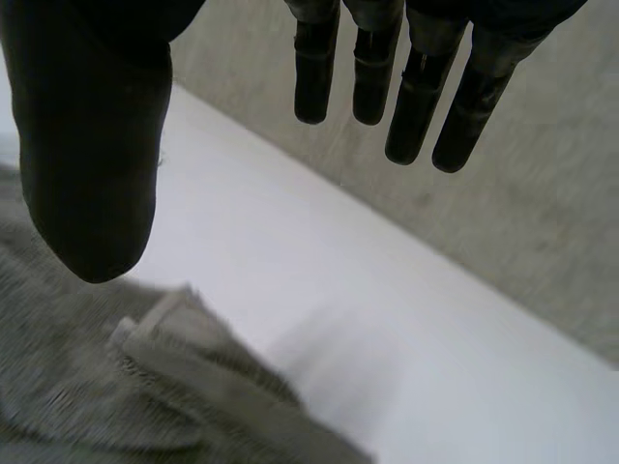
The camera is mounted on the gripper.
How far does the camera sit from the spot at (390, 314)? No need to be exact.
That's 49 centimeters.
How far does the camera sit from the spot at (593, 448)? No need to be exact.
That's 43 centimeters.
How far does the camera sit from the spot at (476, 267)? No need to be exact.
That's 67 centimeters.
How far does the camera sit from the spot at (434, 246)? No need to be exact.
That's 70 centimeters.
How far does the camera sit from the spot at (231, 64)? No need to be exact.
That's 84 centimeters.
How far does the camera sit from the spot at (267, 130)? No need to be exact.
That's 83 centimeters.
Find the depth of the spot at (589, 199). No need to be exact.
About 56 centimeters from the camera.
